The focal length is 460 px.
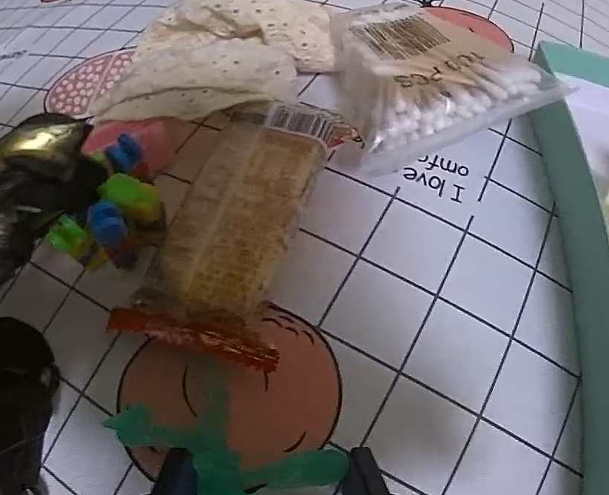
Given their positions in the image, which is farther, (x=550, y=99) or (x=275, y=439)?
(x=550, y=99)

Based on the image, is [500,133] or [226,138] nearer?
[226,138]

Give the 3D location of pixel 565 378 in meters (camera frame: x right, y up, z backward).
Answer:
(0.089, -0.039, -0.130)

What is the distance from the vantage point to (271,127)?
15.0 centimetres

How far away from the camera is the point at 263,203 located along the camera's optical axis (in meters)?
0.137

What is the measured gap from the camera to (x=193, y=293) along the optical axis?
0.125m

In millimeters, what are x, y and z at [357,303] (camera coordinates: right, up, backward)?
(17, -18, -146)

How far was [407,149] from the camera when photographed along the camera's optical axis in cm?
14.9

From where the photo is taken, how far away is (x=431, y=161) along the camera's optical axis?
0.575 feet

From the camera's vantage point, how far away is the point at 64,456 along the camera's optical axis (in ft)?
0.402

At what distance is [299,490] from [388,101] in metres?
0.129

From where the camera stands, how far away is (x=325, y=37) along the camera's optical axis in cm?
17.7

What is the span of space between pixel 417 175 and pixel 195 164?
8.7 cm

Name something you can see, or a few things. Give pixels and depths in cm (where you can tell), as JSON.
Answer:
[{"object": "cracker packet", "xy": [242, 218], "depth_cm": 13.5}, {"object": "cotton swab pack", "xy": [433, 86], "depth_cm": 15.2}, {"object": "cream lace cloth", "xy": [226, 48]}, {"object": "teal-rimmed tray", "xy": [582, 278], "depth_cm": 13.6}]

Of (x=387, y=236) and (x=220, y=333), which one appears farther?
(x=387, y=236)

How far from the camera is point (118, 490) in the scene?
0.117 metres

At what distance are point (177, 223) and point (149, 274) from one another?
1.8cm

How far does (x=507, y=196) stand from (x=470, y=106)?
40 millimetres
